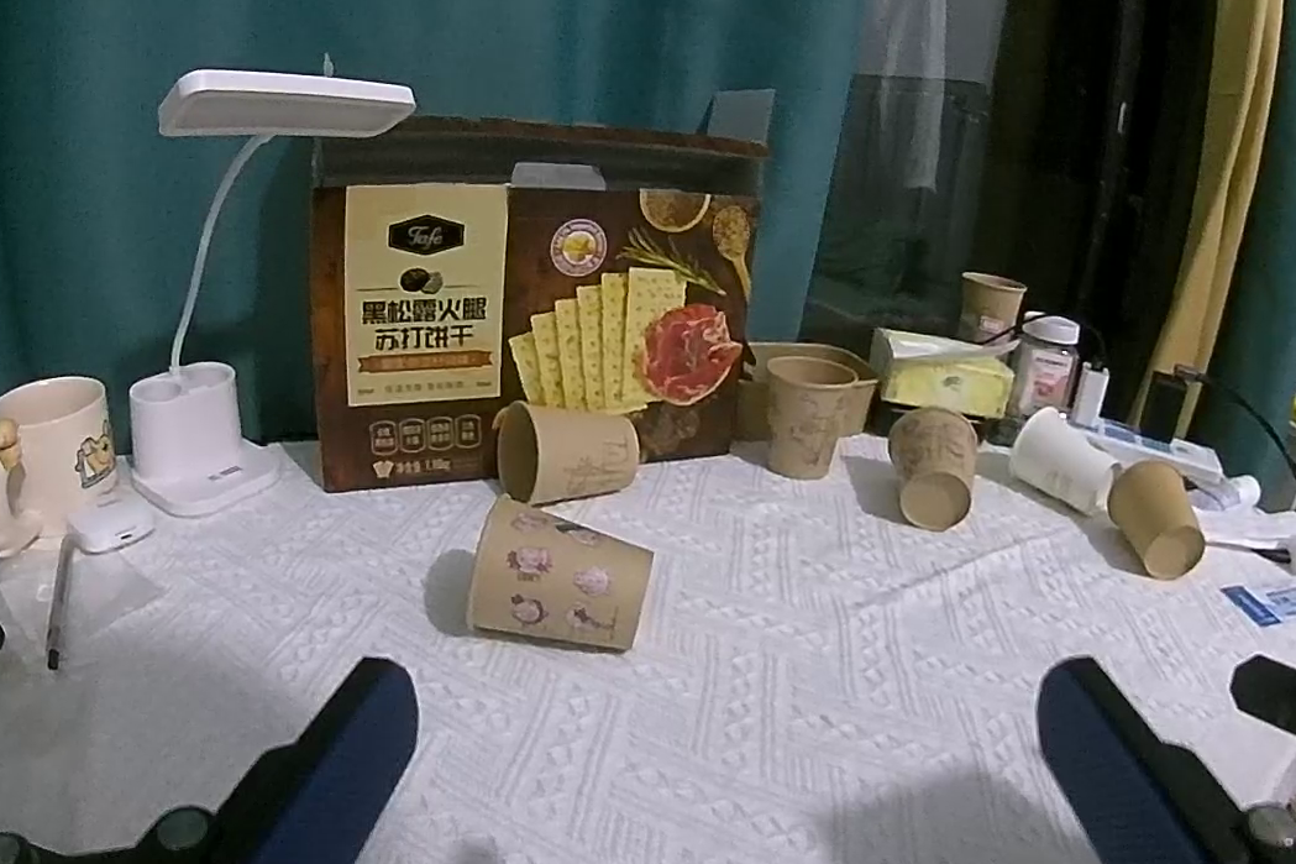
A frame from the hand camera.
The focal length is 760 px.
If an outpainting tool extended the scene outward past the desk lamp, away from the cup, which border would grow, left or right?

left

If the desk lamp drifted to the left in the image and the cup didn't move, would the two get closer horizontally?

no

